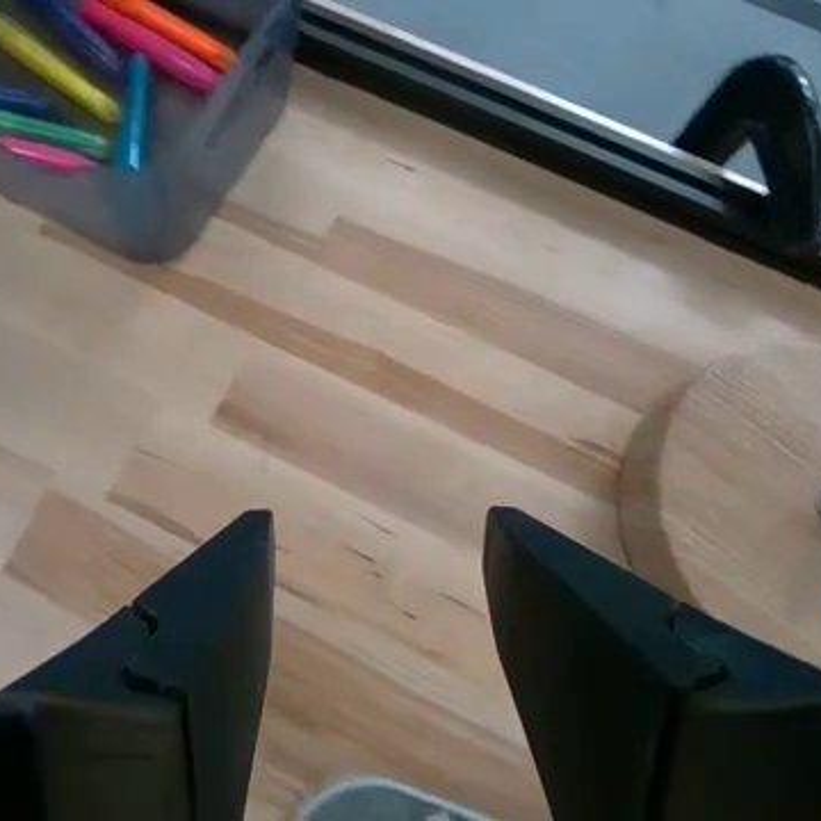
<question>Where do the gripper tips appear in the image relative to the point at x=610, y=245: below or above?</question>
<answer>Below.</answer>
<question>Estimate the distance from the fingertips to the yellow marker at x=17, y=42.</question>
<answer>~345 mm.</answer>
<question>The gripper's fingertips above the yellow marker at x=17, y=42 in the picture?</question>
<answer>No.</answer>
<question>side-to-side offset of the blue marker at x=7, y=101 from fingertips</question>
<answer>155 mm left.</answer>
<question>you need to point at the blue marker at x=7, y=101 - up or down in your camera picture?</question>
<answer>Up.</answer>
